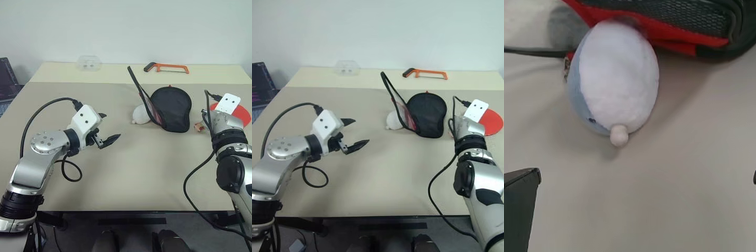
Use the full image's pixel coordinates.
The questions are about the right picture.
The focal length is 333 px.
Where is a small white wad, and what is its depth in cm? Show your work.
Position in the image: (614, 79)
Opposite edges: (585, 122), (644, 37)
Apparent size = sqrt((644 - 585)^2 + (122 - 37)^2) = 103 px
Real size ≈ 7.5 cm
Depth = focal length * real size / apparent size = 333 * 7.5 / 103 = 24.2 cm
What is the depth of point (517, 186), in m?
0.08
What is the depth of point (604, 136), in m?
0.27
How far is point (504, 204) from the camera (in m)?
0.07
